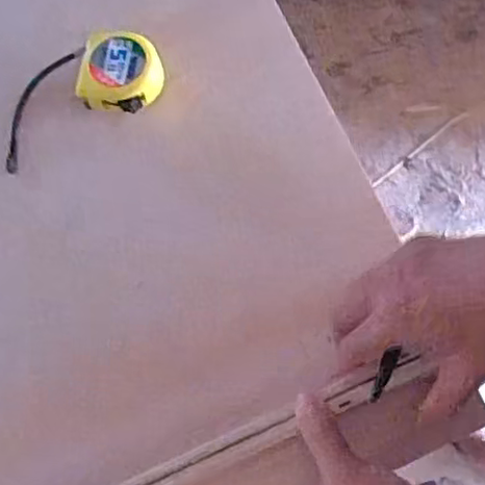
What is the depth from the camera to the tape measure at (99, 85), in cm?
58.4
